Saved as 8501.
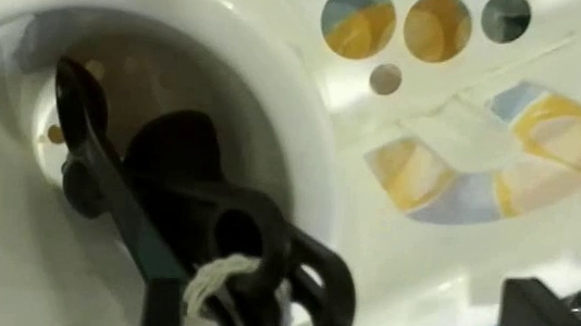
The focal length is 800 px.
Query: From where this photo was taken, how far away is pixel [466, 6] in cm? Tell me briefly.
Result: Maybe 28.0 centimetres.
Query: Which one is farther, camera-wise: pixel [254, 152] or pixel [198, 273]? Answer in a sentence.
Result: Pixel [254, 152] is the more distant one.
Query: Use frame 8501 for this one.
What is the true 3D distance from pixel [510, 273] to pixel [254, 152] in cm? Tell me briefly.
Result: Somewhere around 6.8 centimetres.
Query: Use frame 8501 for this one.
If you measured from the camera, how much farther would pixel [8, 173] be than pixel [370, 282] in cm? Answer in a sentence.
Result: Depth difference is 5.0 centimetres.
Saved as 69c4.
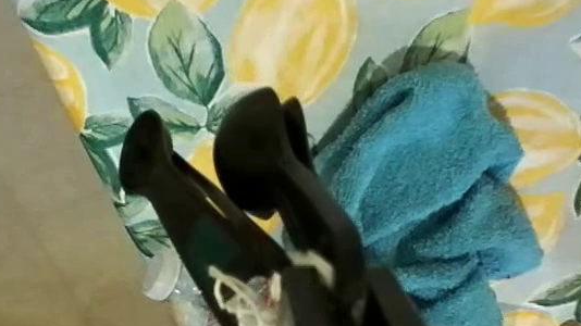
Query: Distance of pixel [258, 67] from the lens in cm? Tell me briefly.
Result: 43.5 centimetres or so.
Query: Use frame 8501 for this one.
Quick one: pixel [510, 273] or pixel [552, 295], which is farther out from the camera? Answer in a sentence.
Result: My answer is pixel [510, 273].
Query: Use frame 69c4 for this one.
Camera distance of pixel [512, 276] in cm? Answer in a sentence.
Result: I'd say 55.7 centimetres.
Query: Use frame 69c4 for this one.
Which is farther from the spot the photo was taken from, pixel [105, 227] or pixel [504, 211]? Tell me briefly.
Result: Probably pixel [105, 227].
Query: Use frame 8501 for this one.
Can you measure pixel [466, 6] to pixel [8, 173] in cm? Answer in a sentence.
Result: The distance is about 16.1 centimetres.
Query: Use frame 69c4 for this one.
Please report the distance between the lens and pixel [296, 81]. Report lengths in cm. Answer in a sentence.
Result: The camera is 44.5 centimetres from pixel [296, 81].
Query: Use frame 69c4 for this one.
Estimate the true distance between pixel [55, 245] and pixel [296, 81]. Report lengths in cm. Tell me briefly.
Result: About 103.8 centimetres, straight-line.
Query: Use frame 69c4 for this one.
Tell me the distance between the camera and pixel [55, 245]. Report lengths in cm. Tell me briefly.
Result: About 137.5 centimetres.
